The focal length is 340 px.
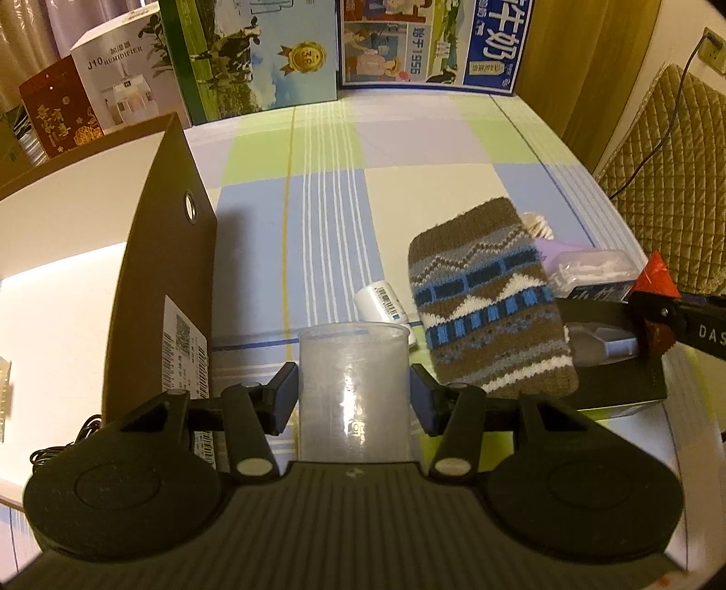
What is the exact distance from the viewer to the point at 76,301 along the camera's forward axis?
239 millimetres

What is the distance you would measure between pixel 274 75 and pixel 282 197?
0.192m

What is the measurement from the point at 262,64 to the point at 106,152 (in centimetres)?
23.9

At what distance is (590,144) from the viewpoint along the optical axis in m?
0.683

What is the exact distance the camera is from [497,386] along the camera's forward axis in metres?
0.168

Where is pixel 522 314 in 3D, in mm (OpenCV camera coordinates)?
(95, 16, 176)

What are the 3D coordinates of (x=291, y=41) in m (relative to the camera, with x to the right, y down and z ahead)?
(-0.077, -0.294, 0.321)

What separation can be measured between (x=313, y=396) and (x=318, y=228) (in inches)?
7.16

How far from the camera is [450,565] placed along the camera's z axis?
3.5cm

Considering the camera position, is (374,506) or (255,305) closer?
(374,506)

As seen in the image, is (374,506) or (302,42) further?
(302,42)

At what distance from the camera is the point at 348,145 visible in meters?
0.351

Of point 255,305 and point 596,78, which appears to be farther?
point 596,78

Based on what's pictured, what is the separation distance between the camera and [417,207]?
30.0 cm

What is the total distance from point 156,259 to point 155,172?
5.1 centimetres

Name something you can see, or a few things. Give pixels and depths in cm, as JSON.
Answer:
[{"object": "table", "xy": [409, 150], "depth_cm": 34.7}, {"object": "translucent plastic cup", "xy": [354, 386], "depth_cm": 12.8}, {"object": "black box", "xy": [614, 368], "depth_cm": 16.8}]

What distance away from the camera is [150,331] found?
13.2cm

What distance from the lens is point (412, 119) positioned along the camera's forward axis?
1.261ft
